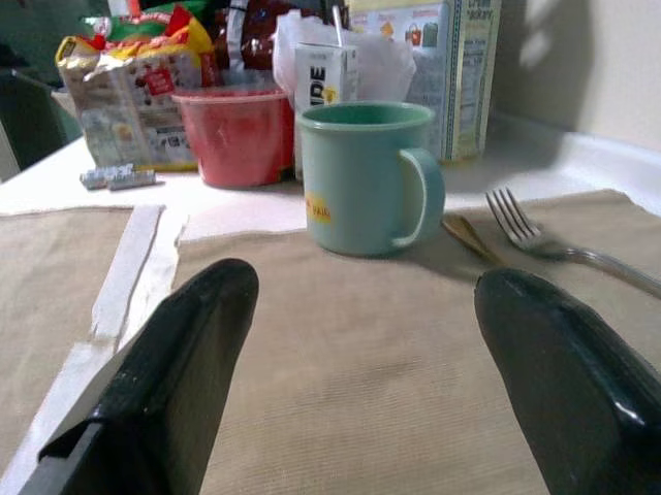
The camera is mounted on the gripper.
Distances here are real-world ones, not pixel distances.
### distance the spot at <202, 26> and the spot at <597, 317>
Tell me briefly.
I get 53.7 cm.

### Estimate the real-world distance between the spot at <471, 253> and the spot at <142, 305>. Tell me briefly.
Somewhere around 18.8 cm.

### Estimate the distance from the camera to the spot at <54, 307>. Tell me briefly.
Looks like 21.7 cm.

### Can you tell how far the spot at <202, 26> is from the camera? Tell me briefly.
Around 49.0 cm.

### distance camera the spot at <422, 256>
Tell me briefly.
25.1 cm or so.

